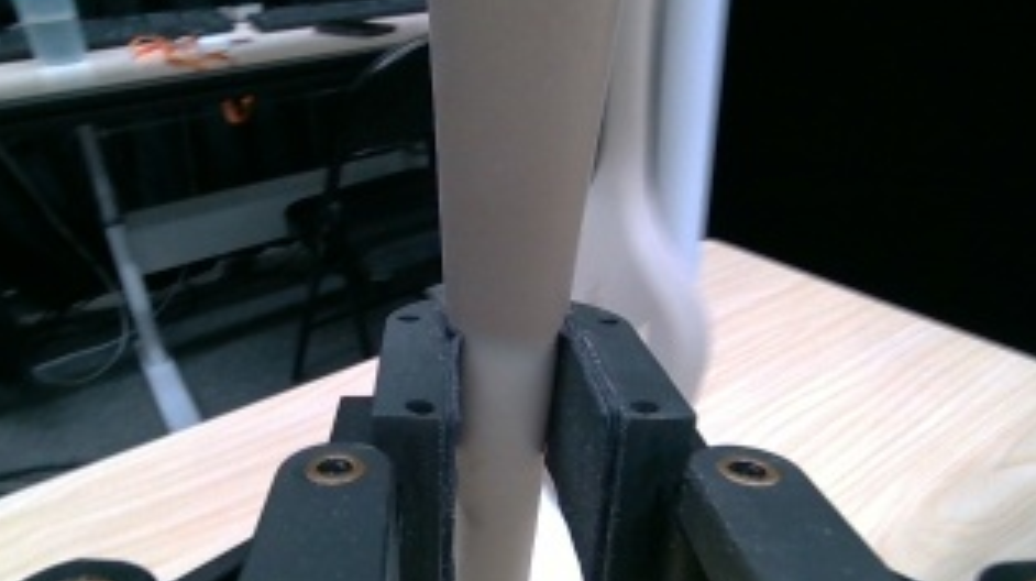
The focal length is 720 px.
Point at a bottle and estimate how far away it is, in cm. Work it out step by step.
Location: (51, 14)
Edge pixels: (20, 20), (74, 7)
Size in the image = √((74 - 20)² + (20 - 7)²) = 56 px
True size ≈ 8.6 cm
Distance from the camera = focal length · true size / size in the image = 720 · 8.6 / 56 = 110.6 cm
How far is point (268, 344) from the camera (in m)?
1.874
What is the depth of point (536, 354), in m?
0.098
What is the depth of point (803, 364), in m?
0.531
